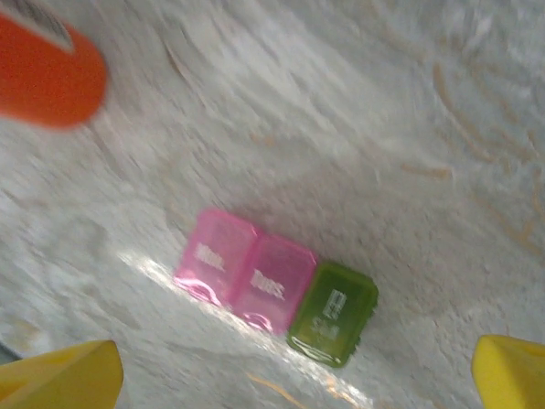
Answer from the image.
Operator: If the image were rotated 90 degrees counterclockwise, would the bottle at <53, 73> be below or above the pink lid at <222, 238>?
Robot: Below
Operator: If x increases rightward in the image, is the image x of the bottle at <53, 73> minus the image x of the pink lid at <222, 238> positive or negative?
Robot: Negative
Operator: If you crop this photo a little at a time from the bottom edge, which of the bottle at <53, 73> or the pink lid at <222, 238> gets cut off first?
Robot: The pink lid
